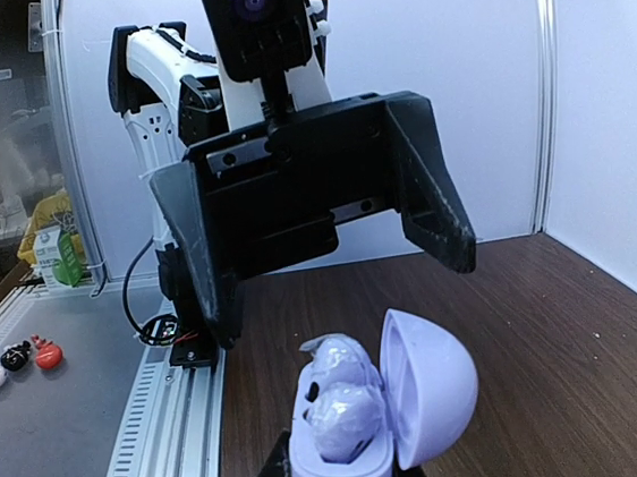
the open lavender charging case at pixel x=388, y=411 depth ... 0.075 meters
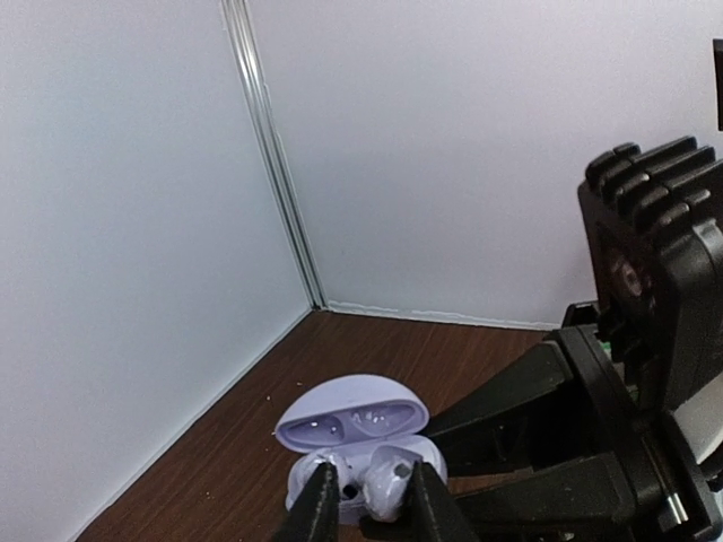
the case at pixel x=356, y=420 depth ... 0.105 meters
